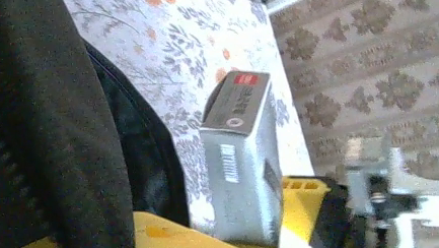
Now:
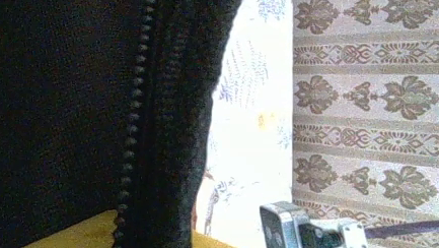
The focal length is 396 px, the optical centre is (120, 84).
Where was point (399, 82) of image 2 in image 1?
[414, 159]
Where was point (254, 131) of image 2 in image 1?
hidden
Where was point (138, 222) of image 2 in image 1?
on the gripper
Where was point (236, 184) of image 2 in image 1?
out of view
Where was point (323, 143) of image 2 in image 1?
hidden
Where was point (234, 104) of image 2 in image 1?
hidden
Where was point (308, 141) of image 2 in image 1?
hidden
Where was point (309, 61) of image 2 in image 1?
[328, 152]
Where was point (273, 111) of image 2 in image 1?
hidden
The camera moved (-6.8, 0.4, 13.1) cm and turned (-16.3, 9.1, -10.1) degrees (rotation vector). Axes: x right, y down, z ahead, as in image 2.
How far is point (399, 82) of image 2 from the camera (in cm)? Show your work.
Match in image 1: (414, 159)
Lens distortion: too large to triangulate
Depth ≈ 61.6 cm
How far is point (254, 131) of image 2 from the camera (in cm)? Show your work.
Match in image 1: hidden, so can't triangulate
Depth ≈ 54.8 cm
